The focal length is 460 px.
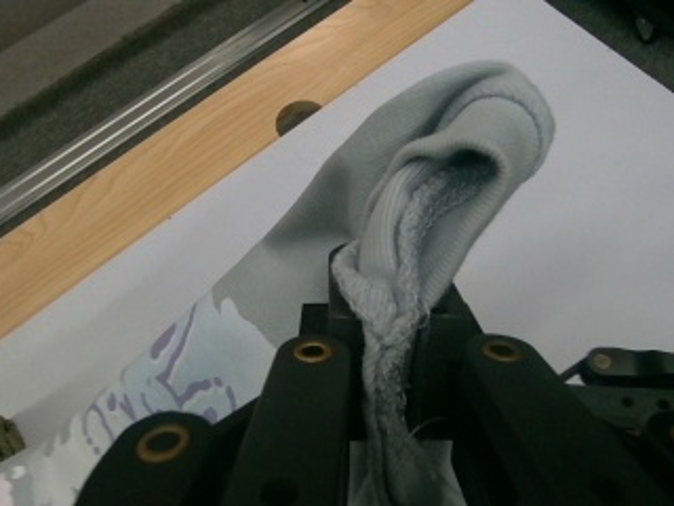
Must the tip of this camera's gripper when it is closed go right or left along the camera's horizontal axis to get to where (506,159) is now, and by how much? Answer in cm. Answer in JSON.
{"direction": "right", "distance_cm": 2.1}

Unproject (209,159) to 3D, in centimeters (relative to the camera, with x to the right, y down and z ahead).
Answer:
(-11.7, -8.6, 41.7)

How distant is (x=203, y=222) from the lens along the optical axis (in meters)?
0.371

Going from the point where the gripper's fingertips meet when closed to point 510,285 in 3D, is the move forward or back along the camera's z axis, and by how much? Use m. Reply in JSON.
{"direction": "forward", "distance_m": 0.227}

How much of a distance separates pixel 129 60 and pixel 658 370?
1437 mm

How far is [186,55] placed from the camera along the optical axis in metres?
1.277

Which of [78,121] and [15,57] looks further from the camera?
[15,57]

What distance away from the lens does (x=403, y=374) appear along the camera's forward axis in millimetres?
83

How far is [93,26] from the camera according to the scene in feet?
4.281

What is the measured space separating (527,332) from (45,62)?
1.468 m

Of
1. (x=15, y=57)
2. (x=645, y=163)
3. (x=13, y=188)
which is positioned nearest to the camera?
(x=645, y=163)

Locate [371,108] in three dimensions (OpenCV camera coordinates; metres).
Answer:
(0.031, -0.128, 0.404)

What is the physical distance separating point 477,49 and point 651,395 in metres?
0.361

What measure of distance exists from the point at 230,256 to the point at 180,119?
165 millimetres

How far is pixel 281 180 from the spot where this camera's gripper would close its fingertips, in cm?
28.2

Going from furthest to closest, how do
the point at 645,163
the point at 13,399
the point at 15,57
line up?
1. the point at 15,57
2. the point at 645,163
3. the point at 13,399

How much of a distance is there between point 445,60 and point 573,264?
215 mm

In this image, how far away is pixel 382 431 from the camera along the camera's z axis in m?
0.081

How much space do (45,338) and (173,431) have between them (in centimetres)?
34.8

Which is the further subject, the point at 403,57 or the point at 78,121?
the point at 78,121

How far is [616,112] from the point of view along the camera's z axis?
0.390 m

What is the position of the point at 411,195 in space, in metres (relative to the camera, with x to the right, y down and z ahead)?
(0.014, -0.011, 0.087)

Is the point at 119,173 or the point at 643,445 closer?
the point at 643,445

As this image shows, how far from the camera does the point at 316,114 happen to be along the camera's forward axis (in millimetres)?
404

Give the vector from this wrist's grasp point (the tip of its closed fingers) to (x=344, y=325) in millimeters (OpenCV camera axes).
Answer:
(-7, 7, -29)

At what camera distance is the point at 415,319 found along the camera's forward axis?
8.4cm

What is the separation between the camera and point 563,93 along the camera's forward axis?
40.0 cm
